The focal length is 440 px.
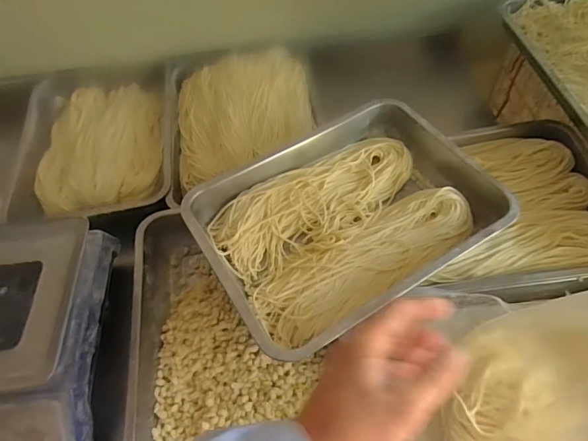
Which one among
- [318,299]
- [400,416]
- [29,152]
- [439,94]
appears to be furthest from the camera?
[439,94]

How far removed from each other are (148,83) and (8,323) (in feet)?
1.842

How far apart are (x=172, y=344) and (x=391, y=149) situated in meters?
0.439

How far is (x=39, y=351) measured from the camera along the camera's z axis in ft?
1.726

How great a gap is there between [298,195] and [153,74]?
489 mm

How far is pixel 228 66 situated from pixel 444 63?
491 mm

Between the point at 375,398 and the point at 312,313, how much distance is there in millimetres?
283

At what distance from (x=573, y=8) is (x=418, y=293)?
0.565 meters

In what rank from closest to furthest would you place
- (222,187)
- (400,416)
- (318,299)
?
(400,416) → (318,299) → (222,187)

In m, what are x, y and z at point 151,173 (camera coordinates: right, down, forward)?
(-0.254, -0.084, 0.778)

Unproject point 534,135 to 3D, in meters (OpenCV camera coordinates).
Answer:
(0.409, -0.145, 0.745)

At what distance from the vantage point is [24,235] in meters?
0.626

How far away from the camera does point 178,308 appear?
65.2cm

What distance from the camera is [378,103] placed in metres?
0.685

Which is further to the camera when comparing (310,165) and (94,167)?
(94,167)

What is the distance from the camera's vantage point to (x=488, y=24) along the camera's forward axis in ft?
2.988

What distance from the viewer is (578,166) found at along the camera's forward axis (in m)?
0.688

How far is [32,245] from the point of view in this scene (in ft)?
2.010

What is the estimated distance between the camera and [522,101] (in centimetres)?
85.3

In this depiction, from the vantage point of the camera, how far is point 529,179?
0.672m

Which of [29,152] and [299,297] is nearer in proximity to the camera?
[299,297]

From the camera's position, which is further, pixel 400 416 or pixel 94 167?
pixel 94 167

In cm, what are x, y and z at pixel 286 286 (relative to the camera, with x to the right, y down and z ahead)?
(-1.0, 8.4, 56.0)
